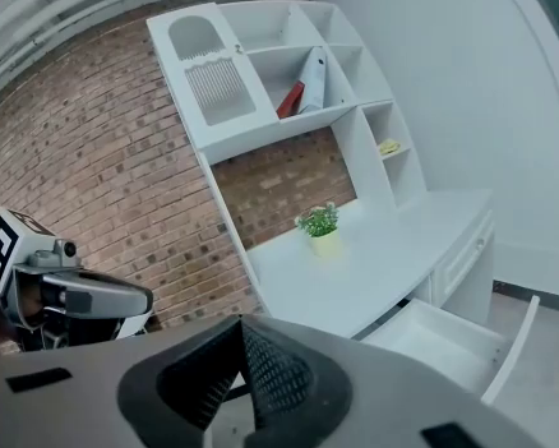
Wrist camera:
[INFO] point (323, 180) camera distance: 106.5 centimeters.
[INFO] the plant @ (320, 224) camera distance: 70.8 centimeters.
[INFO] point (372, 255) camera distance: 58.4 centimeters.
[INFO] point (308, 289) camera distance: 54.4 centimeters.
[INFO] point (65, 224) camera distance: 61.4 centimeters.
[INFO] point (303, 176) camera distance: 102.3 centimeters.
